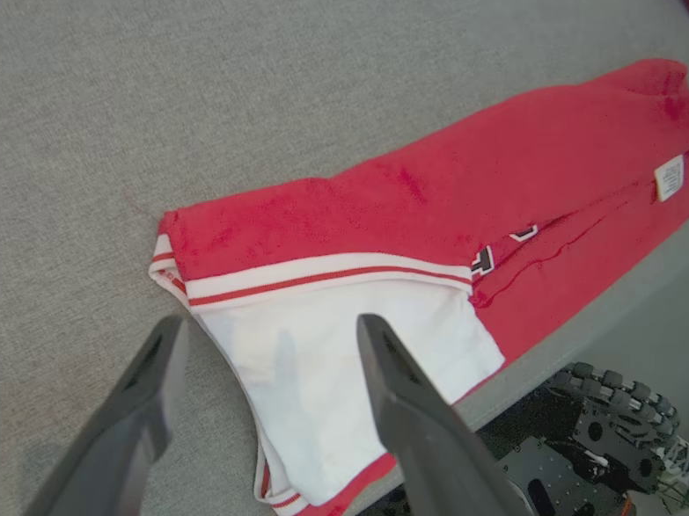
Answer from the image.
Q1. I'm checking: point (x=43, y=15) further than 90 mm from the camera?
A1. yes

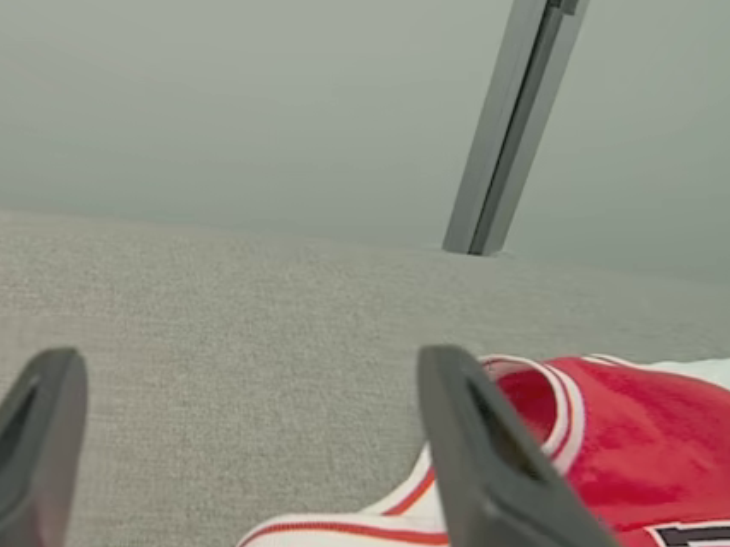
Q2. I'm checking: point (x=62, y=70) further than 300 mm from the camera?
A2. yes

